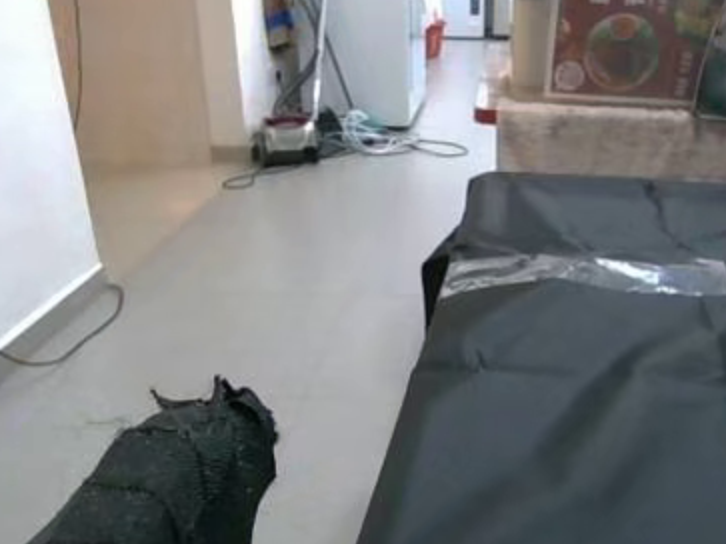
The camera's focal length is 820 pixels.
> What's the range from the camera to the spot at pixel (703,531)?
278 millimetres
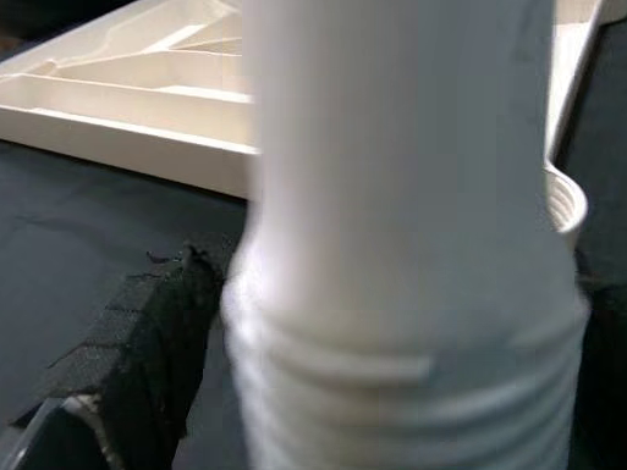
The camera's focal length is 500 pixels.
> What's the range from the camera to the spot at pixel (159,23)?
553 millimetres
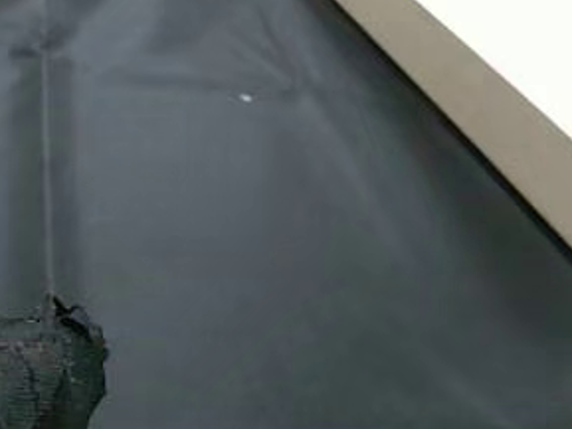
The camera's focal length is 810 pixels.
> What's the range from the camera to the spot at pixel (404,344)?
259 millimetres
